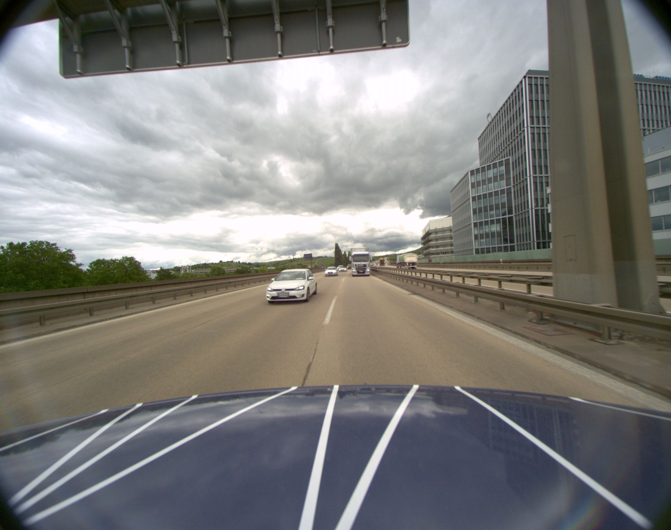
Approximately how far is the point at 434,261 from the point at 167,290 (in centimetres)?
5446

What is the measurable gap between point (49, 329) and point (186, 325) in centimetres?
394

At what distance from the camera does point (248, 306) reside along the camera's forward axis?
416 inches

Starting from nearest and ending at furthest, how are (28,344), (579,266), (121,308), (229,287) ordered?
(579,266) < (28,344) < (121,308) < (229,287)

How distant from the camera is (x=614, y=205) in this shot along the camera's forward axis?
170 inches

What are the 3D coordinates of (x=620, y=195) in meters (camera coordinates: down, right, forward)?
(-1.30, 5.08, 4.22)

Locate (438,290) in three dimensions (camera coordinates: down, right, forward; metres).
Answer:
(1.18, 5.20, 12.03)

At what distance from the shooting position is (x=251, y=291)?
1682 cm

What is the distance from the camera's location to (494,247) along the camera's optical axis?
72.9m

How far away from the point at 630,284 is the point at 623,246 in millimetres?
687

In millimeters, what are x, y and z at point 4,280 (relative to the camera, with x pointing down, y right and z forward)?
(2908, -73260, 51990)

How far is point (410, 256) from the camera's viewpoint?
155 ft

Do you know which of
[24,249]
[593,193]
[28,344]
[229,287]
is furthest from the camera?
[24,249]

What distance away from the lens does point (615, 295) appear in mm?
4102

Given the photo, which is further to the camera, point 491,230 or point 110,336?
point 491,230

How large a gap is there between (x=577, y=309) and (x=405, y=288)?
10.0 m

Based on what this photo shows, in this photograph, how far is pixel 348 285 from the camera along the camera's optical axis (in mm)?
18263

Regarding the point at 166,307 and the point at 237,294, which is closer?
the point at 166,307

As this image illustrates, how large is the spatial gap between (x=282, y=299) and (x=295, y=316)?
1838 mm

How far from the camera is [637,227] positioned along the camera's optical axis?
4058 millimetres

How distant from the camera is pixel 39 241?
59.0 meters

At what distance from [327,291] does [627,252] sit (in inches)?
490

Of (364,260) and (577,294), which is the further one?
(364,260)
